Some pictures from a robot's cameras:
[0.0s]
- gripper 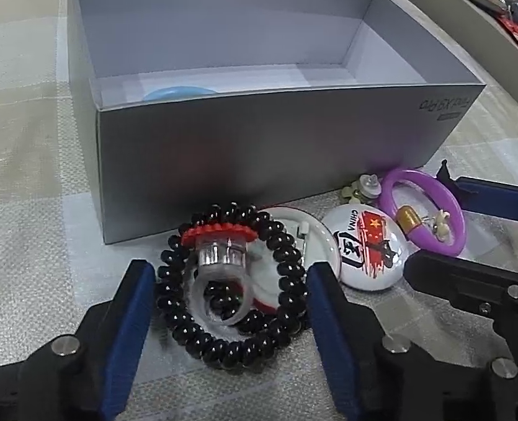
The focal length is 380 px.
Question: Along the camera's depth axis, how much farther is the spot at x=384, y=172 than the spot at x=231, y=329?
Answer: 6 cm

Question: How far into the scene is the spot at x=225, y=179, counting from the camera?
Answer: 13 cm

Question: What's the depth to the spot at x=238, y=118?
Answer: 10 cm

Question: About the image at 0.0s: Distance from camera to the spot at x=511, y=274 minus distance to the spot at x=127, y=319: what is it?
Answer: 3 cm

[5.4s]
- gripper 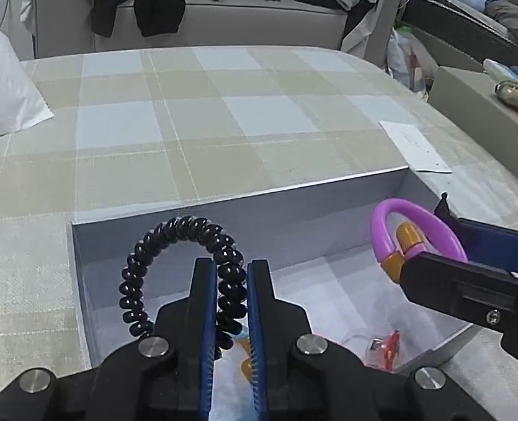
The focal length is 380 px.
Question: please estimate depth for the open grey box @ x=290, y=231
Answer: 20 cm

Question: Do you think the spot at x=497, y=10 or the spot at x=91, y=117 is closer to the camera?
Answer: the spot at x=91, y=117

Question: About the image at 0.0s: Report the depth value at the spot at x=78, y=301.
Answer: 11 cm

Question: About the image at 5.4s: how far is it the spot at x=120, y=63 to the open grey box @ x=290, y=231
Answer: 33 cm

